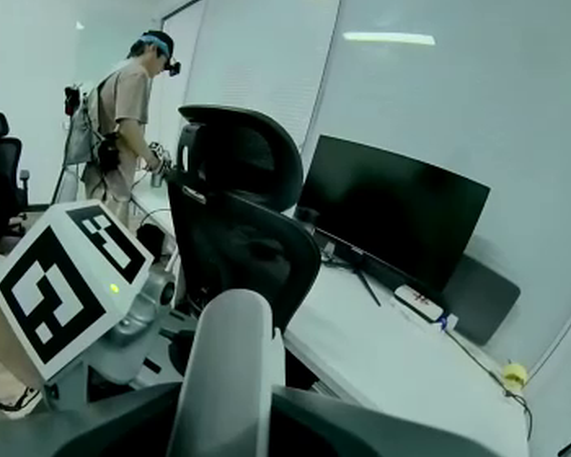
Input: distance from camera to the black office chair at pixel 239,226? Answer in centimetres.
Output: 44.3 cm.
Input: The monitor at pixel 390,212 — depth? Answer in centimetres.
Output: 85.2 cm.
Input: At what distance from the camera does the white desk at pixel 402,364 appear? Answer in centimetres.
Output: 54.6 cm.
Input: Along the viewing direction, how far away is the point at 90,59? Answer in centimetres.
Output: 180.1 cm.
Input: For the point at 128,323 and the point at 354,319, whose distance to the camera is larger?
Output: The point at 354,319.
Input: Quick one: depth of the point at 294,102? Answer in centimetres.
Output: 124.7 cm.
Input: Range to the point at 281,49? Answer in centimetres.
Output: 126.9 cm.
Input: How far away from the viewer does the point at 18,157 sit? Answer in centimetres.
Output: 103.9 cm.
